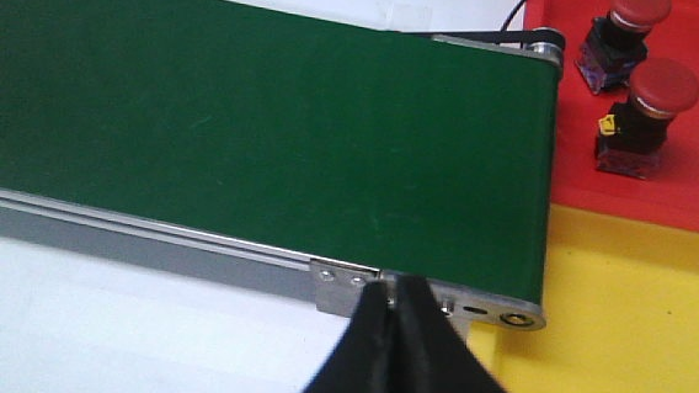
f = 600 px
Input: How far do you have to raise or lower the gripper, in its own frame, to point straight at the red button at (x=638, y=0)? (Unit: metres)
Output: Move 0.032 m up.
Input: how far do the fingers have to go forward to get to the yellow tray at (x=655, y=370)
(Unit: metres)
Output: Around 0.175 m forward.
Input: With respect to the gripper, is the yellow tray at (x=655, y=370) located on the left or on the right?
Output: Hmm, right.
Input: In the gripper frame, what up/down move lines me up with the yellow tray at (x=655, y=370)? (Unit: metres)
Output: Move 0.152 m down.
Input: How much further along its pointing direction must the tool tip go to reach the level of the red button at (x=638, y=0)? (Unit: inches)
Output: I'd say 11.4 in.
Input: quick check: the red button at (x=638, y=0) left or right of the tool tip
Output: Right for the red button at (x=638, y=0).
